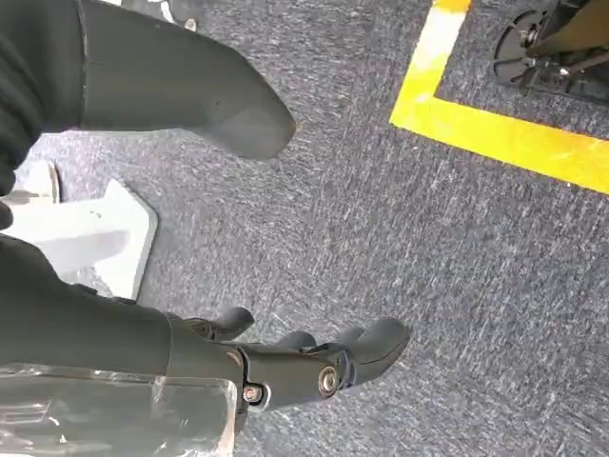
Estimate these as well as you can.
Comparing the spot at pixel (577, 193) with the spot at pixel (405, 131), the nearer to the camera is the spot at pixel (577, 193).
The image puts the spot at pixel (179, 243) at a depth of 89.8 cm.
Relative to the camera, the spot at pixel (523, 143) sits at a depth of 49.4 cm.
